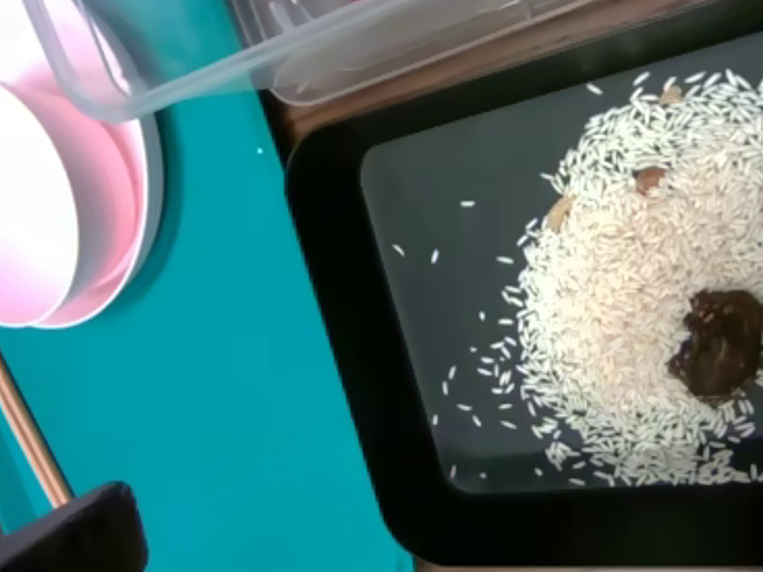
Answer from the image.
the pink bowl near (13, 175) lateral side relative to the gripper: Left.
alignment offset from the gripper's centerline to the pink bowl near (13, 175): Left by 24 cm and down by 3 cm.
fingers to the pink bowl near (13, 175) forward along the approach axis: 28 cm.
